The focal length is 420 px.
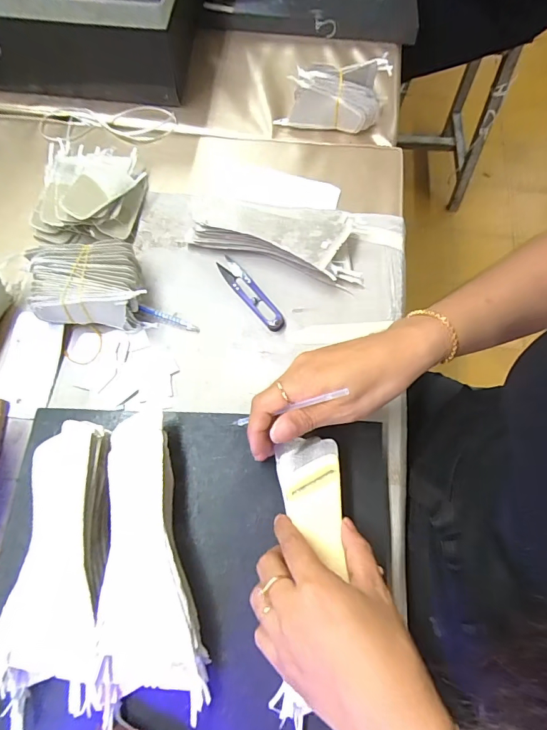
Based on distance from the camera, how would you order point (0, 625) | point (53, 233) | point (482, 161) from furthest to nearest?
point (482, 161) → point (53, 233) → point (0, 625)

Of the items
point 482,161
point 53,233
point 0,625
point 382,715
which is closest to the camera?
point 382,715

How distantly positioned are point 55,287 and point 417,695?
394 millimetres

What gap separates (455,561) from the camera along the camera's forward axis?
344mm

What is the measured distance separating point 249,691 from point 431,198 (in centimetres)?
143.1

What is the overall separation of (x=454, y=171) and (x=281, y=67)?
37.60 inches

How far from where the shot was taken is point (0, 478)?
37.3cm

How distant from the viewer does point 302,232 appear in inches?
16.72

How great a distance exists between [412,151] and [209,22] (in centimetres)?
97.7

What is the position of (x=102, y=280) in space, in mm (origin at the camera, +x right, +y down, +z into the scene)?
(-154, -76, 382)

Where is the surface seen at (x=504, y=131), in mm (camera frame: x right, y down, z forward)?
(806, -815, 1483)

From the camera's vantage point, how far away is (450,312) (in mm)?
322

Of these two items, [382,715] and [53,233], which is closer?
[382,715]

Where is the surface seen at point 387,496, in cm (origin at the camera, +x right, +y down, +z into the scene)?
(10.0, 11.5, 37.2)

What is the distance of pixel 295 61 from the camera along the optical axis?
577mm

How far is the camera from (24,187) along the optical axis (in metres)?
0.484

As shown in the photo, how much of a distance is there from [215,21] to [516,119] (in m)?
1.391

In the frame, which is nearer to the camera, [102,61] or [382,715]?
[382,715]

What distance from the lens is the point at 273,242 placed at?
0.419 metres

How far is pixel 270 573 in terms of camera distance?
278 millimetres

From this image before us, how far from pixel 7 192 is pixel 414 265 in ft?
3.868

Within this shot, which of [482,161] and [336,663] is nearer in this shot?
[336,663]

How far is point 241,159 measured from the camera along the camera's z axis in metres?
0.512
